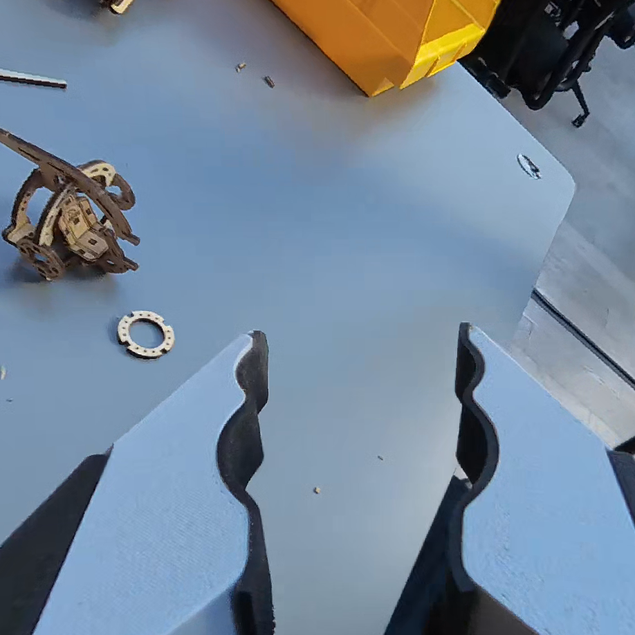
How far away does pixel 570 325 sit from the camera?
1.95 m

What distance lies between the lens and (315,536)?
0.849 feet

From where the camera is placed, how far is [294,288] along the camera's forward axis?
0.35 meters

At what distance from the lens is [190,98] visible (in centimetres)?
40.4

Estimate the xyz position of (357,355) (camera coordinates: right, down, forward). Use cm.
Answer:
(2.7, 2.7, 34.1)

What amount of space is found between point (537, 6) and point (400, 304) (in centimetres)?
170.8

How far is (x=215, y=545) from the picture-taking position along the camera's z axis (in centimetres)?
7.5

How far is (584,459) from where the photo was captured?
0.279ft

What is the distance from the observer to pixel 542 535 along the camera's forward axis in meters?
0.07

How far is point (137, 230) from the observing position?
31.8 centimetres

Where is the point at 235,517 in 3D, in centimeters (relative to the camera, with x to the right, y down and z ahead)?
(-1.1, 3.0, 7.9)

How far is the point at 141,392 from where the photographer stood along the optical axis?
26.3 centimetres

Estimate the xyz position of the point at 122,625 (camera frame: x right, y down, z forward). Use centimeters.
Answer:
(-2.3, 3.8, 6.5)
